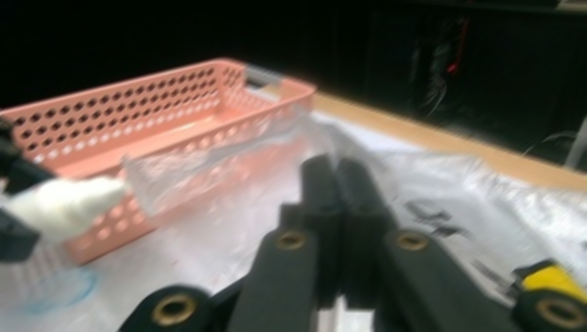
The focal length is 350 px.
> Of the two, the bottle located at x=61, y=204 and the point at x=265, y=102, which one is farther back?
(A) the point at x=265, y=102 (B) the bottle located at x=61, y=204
A
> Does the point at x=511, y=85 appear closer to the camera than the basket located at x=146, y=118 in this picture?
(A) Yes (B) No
B
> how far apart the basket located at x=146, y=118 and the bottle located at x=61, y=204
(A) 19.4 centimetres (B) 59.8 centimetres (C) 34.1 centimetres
C
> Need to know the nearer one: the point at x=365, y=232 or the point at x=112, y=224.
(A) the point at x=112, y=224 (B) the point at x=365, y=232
B
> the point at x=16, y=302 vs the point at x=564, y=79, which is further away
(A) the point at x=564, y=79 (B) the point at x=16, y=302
A
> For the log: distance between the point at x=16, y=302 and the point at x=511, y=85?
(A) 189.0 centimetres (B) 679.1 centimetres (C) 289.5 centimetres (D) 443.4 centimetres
A
